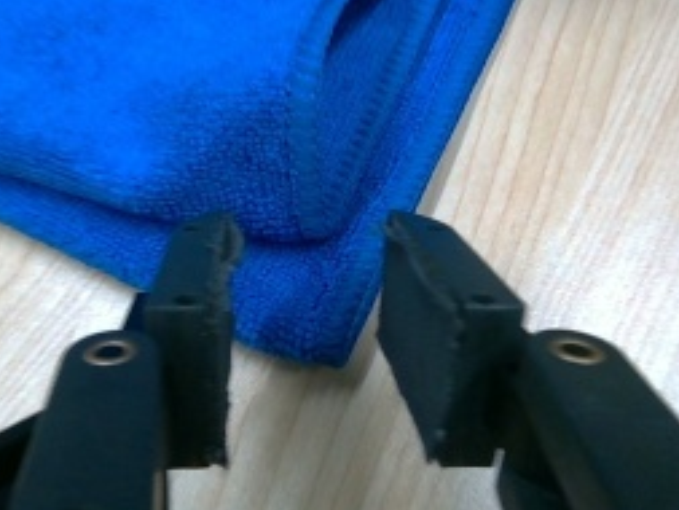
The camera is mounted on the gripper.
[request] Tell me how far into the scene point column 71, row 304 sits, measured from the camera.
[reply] 5 in
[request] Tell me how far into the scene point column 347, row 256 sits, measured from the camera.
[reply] 5 in
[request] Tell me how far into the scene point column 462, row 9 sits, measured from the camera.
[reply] 6 in
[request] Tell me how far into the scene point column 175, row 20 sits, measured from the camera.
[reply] 6 in
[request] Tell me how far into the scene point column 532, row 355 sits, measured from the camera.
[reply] 3 in
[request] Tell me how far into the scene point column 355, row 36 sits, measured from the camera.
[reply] 5 in
